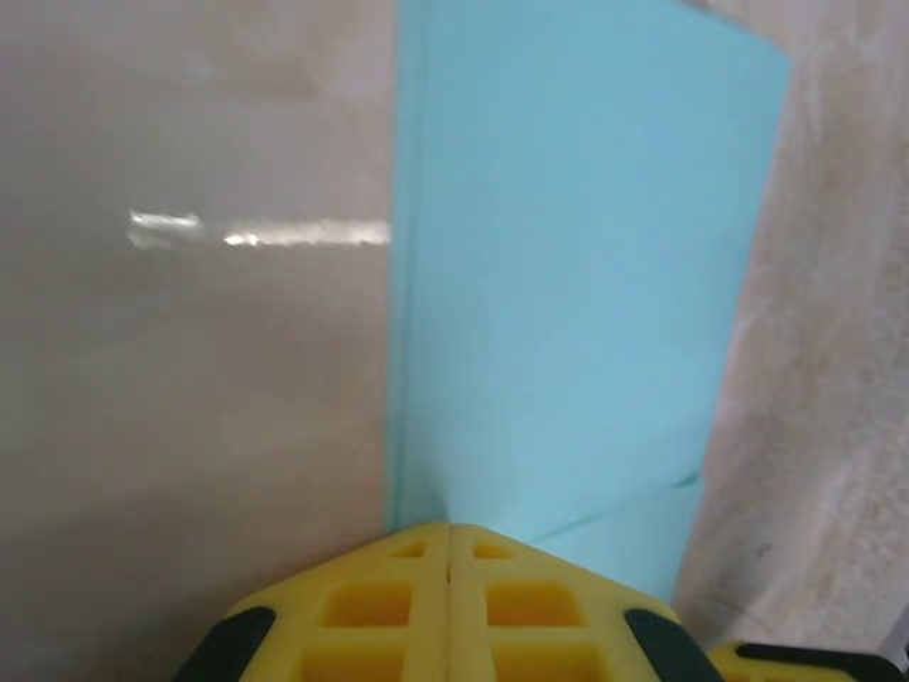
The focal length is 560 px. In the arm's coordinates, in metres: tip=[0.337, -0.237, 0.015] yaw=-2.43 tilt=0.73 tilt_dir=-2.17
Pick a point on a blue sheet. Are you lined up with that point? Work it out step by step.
Blue sheet: at (585, 141)
Where the gripper would land if lowered vertically: (444, 545)
Offset right in the image ≈ 0.029 m
Offset up in the image ≈ 0.066 m
Image right, in the arm's axes = (cos(yaw), sin(yaw)) = (cos(-2.43), sin(-2.43)) = (-0.757, -0.653)
Image up, in the arm's axes = (-sin(yaw), cos(yaw)) = (0.653, -0.757)
Move = offset right · image right + offset up · image up = 0.029 · (-0.757, -0.653) + 0.066 · (0.653, -0.757) = (0.021, -0.069) m
Goal = tip + move = (0.337, -0.237) + (0.021, -0.069) = (0.358, -0.306) m
Distance to move = √(0.021² + (-0.069)²) = 0.072 m
Lined up (within 0.02 m)? 0.072 ≥ 0.02, so no
